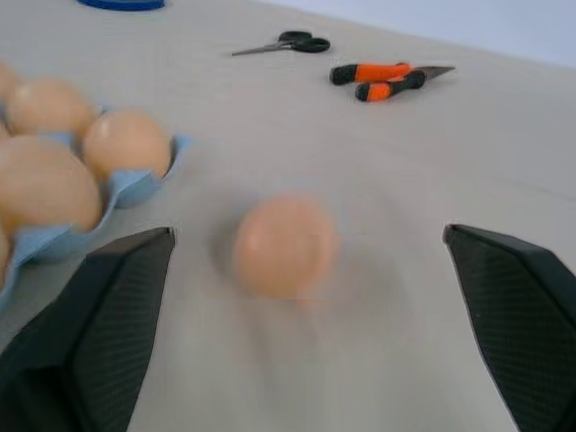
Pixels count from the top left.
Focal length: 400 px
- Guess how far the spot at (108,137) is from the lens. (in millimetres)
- It's about 178 mm away.
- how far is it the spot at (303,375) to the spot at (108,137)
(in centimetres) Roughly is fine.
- About 13 cm apart.
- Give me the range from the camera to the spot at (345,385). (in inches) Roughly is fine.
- Approximately 5 in.
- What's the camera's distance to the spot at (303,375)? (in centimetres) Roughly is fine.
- It's roughly 13 cm from the lens.
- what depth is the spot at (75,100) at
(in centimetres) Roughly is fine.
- About 20 cm from the camera.
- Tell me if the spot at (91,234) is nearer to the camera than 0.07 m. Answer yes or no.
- no
